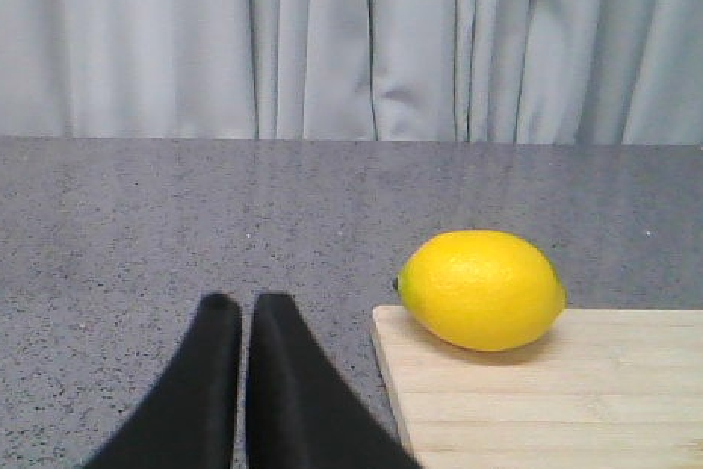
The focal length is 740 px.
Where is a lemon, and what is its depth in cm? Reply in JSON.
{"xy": [483, 288], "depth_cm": 39.8}
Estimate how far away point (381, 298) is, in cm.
50.6
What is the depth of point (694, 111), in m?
0.779
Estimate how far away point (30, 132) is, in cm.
76.4
